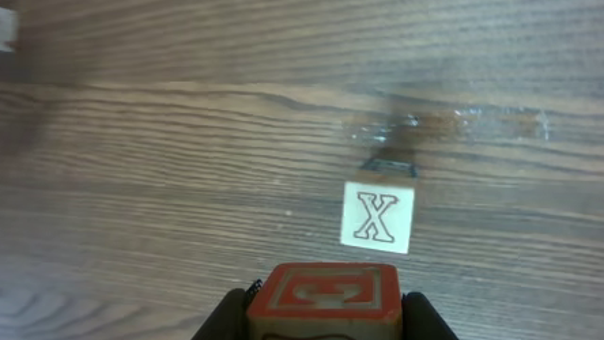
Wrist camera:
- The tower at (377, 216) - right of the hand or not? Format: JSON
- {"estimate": true}
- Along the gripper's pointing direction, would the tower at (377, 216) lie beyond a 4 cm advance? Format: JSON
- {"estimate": true}
